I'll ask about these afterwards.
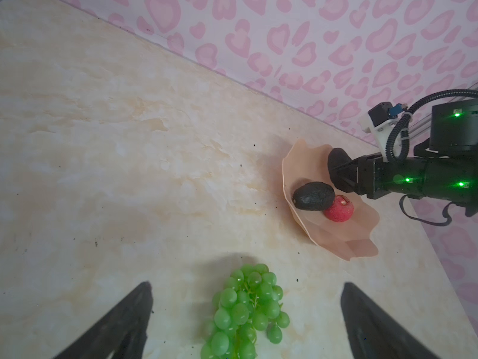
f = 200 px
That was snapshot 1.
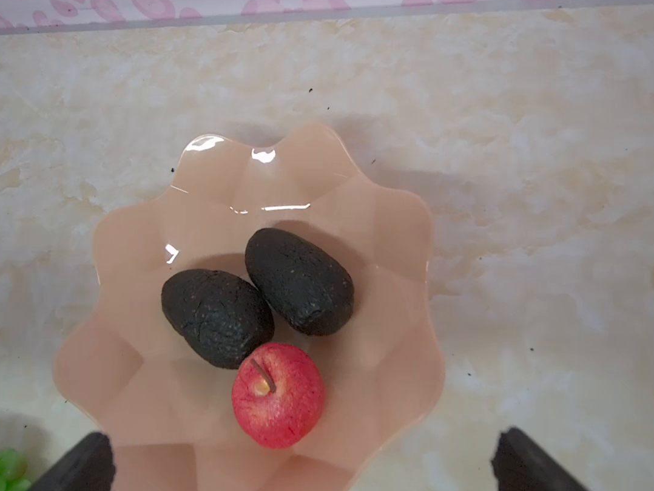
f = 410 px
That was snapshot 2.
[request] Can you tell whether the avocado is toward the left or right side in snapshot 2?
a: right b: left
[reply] b
